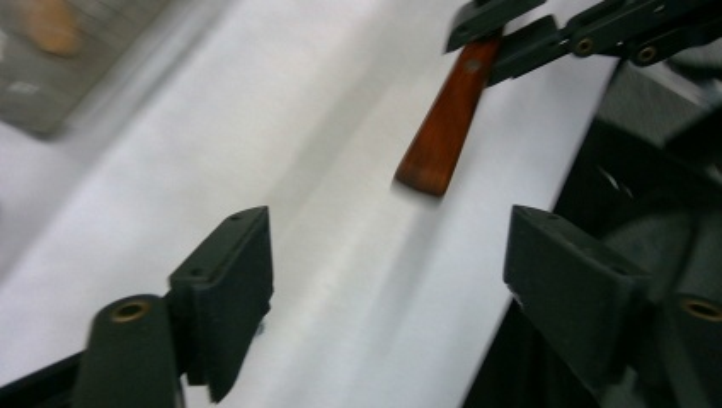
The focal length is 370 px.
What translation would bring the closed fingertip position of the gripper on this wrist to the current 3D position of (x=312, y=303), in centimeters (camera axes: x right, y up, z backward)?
(-3.4, -4.3, -7.4)

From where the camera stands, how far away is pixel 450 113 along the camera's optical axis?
0.129 metres

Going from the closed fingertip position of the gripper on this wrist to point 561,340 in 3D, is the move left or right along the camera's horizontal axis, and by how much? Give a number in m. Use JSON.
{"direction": "right", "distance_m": 0.034}

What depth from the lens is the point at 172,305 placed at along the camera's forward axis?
0.068 metres

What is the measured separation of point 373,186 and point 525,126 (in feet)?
0.338

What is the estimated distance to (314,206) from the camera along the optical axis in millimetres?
198

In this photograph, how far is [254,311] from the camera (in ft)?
0.285

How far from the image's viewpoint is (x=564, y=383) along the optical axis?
24.9 centimetres

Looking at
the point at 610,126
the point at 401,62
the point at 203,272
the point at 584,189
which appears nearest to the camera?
the point at 203,272

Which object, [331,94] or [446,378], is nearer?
[446,378]

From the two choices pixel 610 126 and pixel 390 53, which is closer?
pixel 390 53

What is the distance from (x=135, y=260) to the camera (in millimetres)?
181

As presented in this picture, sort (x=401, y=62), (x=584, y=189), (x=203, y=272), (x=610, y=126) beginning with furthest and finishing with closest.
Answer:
1. (x=610, y=126)
2. (x=584, y=189)
3. (x=401, y=62)
4. (x=203, y=272)

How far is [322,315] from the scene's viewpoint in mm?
186

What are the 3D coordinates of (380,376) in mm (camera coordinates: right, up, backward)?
(10, -86, -184)

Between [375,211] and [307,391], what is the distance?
9.6 cm

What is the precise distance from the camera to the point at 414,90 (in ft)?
0.725

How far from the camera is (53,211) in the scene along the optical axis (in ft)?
0.592

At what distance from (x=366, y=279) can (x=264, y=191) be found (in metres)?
0.071

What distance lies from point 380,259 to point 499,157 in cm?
9.4

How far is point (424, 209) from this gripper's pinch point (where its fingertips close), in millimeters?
96

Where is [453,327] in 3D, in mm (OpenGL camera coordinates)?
(49, -65, -194)

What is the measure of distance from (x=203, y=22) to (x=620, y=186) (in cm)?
39.7

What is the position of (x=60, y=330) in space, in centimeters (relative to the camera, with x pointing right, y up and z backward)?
(-13.9, -5.9, -17.0)

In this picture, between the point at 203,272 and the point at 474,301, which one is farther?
the point at 474,301

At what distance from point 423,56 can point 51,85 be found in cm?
19.3

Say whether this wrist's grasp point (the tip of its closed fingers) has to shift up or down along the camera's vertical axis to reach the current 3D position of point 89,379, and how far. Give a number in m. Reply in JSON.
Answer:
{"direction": "down", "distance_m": 0.017}
